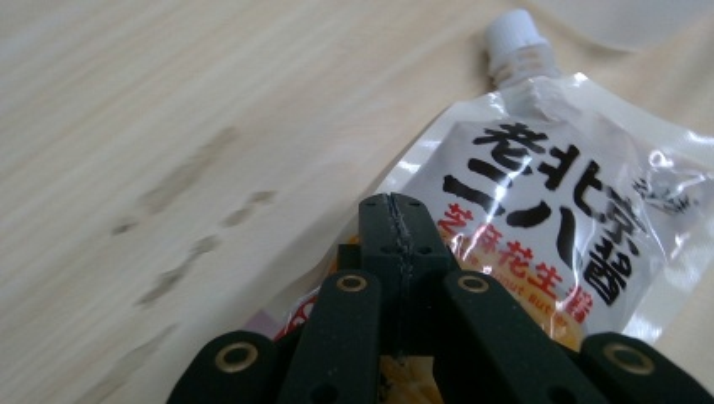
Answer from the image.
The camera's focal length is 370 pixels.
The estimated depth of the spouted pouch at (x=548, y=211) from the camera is 10.0 centimeters.
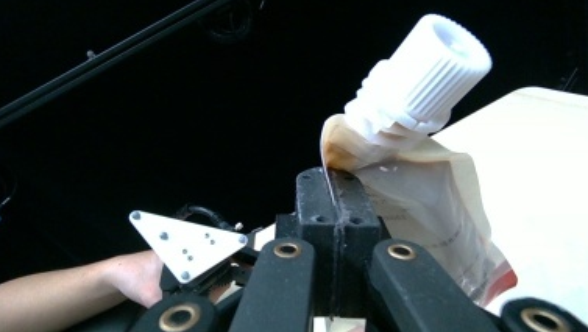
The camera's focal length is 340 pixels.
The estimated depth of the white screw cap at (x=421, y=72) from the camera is 8.7 centimeters.
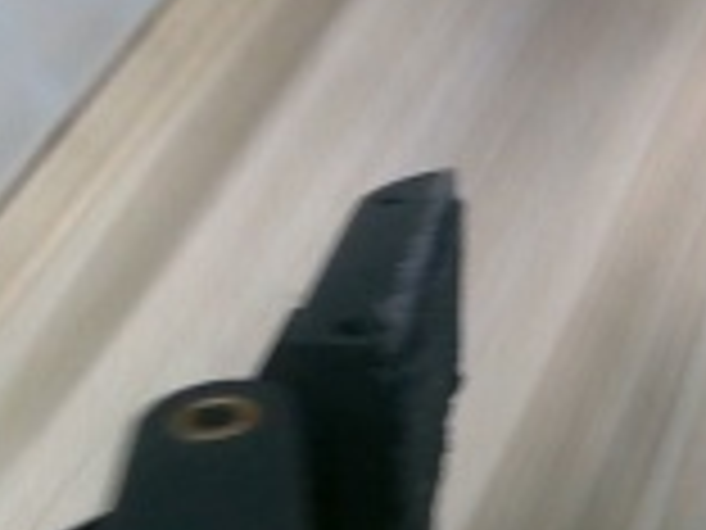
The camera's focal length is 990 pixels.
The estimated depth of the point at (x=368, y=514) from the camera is 7.9 centimeters.
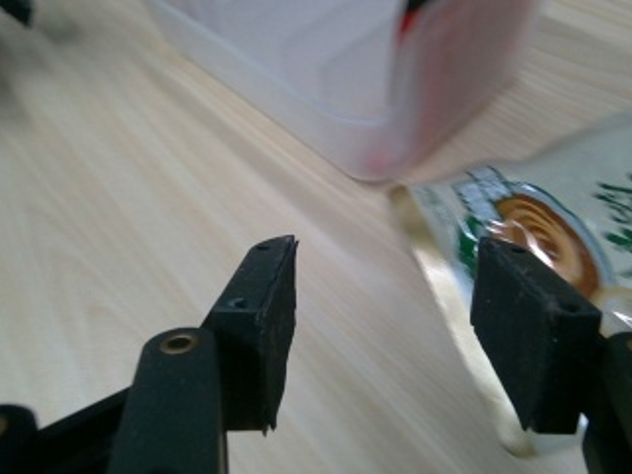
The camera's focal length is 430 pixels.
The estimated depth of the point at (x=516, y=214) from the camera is 17.7 centimeters.
